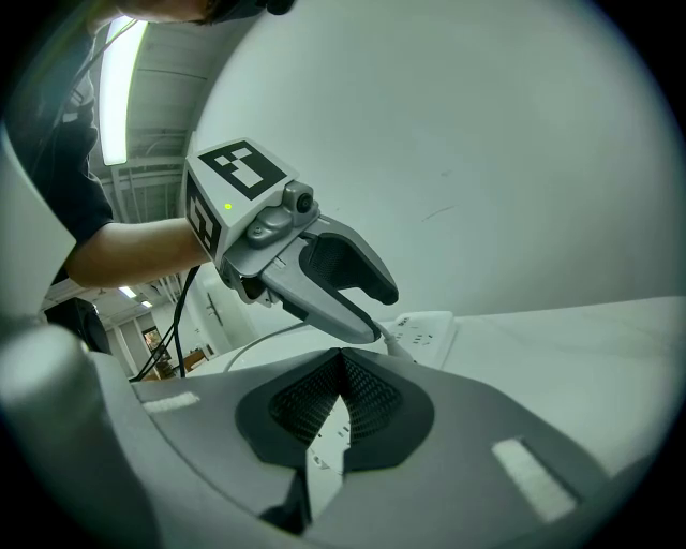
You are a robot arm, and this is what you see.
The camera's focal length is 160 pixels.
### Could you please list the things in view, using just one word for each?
Gripper, marker, arm, cable, light, ceiling, wall, table

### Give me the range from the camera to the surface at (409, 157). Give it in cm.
About 21.1 cm

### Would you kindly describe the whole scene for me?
A grey gripper with black-and-white square markers is held over a white surface, with a person's bare forearm behind it. Another gripper's grey jaws with dark textured pads fill the foreground, and a white power strip with a plug lies beyond them. A plain pale wall is behind, and a bright ceiling light shines at the upper left.

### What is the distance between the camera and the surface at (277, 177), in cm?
About 11.1 cm

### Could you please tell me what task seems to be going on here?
Someone seems to be using a hand-held gripper near a white power strip on a table.

